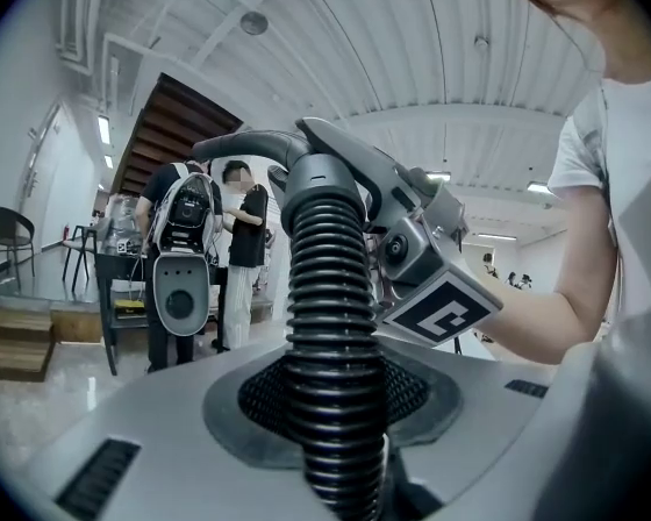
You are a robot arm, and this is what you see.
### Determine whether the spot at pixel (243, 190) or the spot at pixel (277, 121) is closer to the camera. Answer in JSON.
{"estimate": "spot at pixel (243, 190)"}

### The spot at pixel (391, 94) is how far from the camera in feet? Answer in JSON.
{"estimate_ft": 4.5}

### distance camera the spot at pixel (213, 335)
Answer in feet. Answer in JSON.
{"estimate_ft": 5.7}

